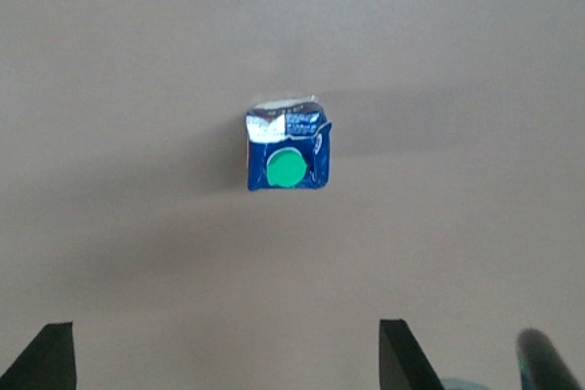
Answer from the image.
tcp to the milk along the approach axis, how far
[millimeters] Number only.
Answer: 269
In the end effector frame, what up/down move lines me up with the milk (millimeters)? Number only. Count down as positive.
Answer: -18
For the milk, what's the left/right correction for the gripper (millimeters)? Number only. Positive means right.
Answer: 35
